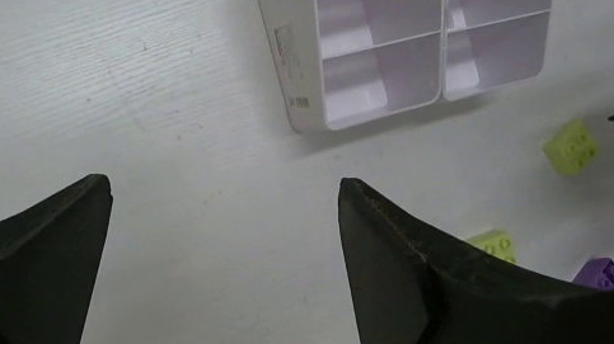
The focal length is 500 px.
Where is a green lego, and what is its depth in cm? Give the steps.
Pixel: (572, 147)
Endpoints: (553, 166), (588, 134)
Span in the image = √((588 - 553)² + (166 - 134)²) = 47 px
Real span ≈ 4.2 cm
Distance from the camera = focal length · real span / span in the image = 500 · 4.2 / 47 = 44.7 cm
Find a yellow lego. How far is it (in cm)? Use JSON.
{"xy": [496, 241], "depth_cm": 43.1}
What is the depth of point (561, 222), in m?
0.468
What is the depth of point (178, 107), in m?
0.392
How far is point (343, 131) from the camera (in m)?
0.423
